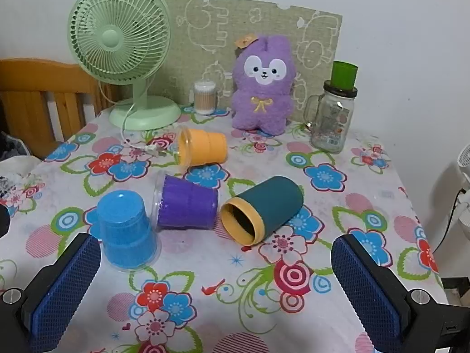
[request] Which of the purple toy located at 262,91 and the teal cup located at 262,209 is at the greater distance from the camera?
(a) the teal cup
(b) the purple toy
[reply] (b) the purple toy
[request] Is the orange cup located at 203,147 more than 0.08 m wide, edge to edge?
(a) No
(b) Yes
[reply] (a) No
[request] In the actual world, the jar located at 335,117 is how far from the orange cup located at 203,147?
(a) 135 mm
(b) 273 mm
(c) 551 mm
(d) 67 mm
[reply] (b) 273 mm
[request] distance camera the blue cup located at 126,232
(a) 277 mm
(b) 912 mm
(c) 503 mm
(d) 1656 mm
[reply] (a) 277 mm
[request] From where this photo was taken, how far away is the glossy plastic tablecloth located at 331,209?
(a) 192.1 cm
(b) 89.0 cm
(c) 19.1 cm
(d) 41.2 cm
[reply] (d) 41.2 cm
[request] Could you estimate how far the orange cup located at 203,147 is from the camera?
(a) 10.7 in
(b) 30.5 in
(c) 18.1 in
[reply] (c) 18.1 in
